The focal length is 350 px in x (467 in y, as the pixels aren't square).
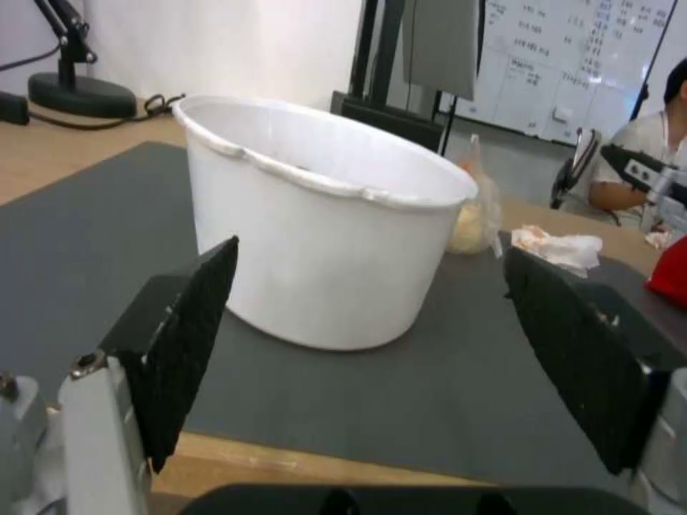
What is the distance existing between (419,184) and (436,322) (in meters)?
0.10

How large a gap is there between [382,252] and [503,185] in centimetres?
321.0

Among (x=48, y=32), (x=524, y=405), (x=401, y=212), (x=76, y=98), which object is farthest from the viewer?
(x=48, y=32)

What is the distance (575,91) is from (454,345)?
3.19 metres

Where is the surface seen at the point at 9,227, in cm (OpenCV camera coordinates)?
(-23.5, -1.6, 24.1)

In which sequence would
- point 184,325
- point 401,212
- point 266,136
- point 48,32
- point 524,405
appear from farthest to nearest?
point 48,32
point 266,136
point 524,405
point 401,212
point 184,325

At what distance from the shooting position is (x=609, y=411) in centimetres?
7.8

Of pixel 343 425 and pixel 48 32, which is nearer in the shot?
pixel 343 425

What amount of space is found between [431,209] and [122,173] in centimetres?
33.9

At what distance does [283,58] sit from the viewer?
73.0cm

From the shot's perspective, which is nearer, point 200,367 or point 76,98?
point 200,367

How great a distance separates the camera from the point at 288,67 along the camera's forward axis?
0.74 m

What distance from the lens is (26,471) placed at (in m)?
0.07

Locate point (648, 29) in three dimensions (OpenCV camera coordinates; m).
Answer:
(2.303, -1.296, 2.595)

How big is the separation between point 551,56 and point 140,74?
2.90 m

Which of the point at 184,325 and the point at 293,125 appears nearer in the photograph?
the point at 184,325

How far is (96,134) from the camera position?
0.46 m

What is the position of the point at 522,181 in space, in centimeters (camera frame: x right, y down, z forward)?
(158.9, -51.7, 306.7)

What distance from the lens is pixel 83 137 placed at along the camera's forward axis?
0.43 meters

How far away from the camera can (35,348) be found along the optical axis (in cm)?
16.9

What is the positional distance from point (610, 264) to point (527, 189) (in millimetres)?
2850

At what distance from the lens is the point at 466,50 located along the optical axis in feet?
5.25

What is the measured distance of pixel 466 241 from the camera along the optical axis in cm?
39.6
